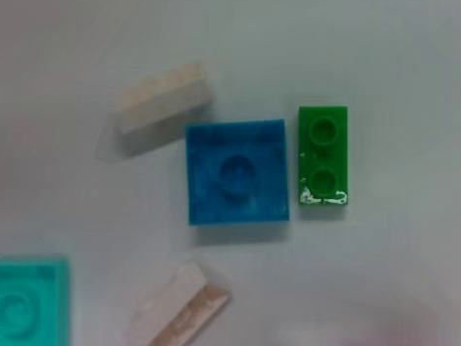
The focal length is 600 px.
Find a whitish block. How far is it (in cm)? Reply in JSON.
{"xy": [161, 99], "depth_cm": 18.6}
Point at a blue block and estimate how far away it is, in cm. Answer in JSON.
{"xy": [236, 173], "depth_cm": 19.0}
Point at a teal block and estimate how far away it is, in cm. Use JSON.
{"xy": [15, 302], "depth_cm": 19.1}
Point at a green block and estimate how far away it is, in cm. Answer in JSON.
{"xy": [323, 155], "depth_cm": 18.7}
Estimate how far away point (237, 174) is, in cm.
19.0
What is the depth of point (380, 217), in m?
0.194
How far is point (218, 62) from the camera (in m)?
0.199
